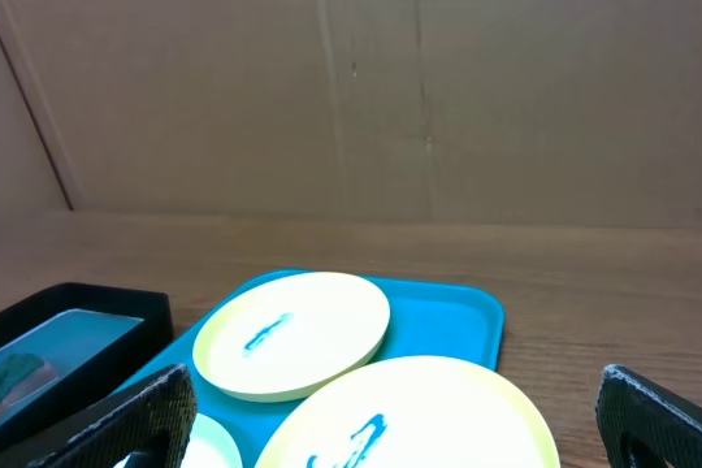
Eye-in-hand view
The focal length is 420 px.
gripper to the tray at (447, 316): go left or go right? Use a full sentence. In the photo, the tray at (447, 316) is found to the right of the gripper.
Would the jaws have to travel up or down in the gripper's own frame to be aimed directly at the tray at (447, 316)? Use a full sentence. For pointing at the tray at (447, 316), the required vertical shift in the gripper's frame is down.
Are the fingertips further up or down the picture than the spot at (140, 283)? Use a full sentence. In the picture, the fingertips appear further down.
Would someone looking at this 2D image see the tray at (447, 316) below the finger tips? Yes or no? No.
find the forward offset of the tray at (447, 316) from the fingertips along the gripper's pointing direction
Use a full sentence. The approach-axis offset between the TCP and the tray at (447, 316) is 0.278 meters.
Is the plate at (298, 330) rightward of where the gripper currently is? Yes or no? no
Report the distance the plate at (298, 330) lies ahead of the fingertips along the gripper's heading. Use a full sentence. Depth-wise, along the approach, the plate at (298, 330) lies in front of the fingers by 0.270 meters.
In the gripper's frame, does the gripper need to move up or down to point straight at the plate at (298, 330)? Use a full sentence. In the gripper frame, pointing straight at the plate at (298, 330) requires the gripper to move down.
